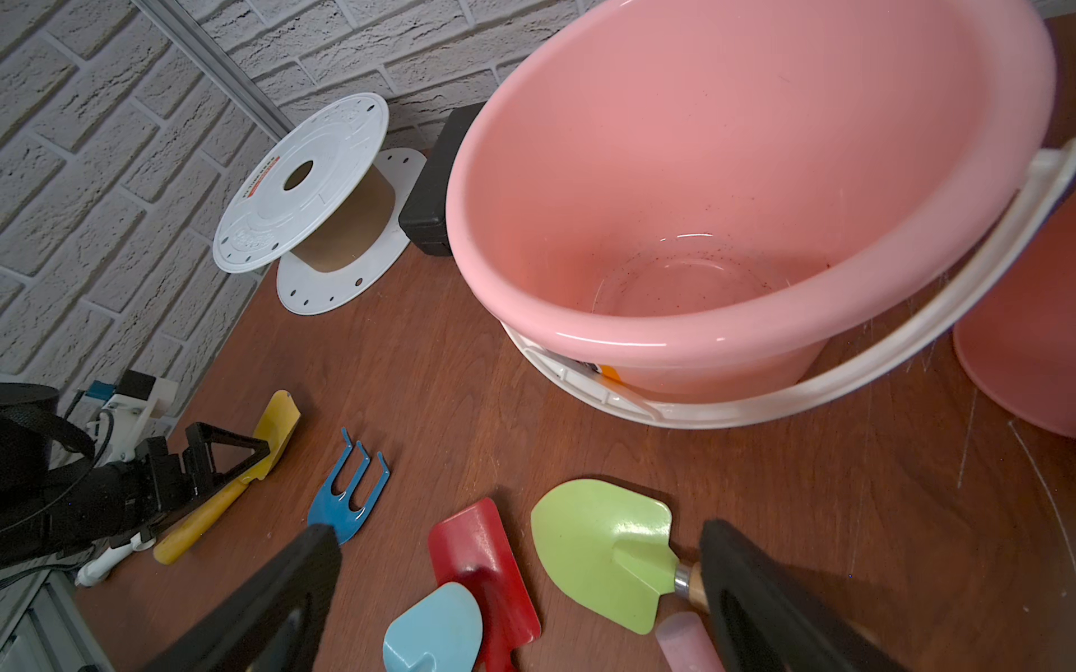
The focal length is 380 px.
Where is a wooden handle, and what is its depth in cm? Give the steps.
Location: (188, 537)
Opposite edges: (157, 560), (242, 482)
Apparent size = √((242 − 157)² + (560 − 482)²) = 115 px
Actual size ≈ 12.4 cm
Distance = focal length × actual size / apparent size = 380 × 12.4 / 115 = 41.0 cm
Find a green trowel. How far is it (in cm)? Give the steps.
Location: (599, 528)
Opposite edges: (558, 586), (669, 529)
Apparent size = √((669 − 558)² + (586 − 529)²) = 125 px
Actual size ≈ 8.4 cm
Distance = focal length × actual size / apparent size = 380 × 8.4 / 125 = 25.5 cm
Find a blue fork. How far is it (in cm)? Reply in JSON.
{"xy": [330, 509], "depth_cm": 37.4}
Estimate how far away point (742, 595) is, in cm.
8.0
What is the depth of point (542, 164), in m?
0.247
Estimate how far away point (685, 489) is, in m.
0.255
